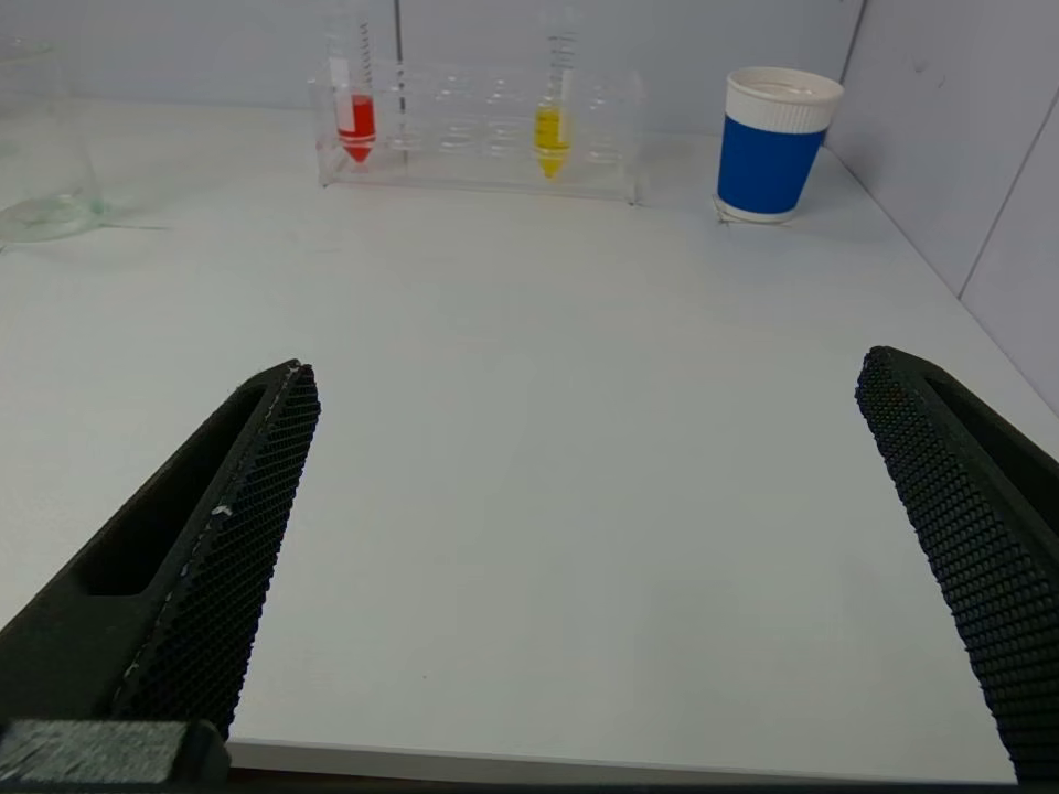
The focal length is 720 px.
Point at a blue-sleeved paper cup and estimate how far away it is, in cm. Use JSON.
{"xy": [779, 106], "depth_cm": 45.8}
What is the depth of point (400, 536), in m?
0.271
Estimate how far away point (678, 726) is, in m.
0.217
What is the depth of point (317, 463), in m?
0.299
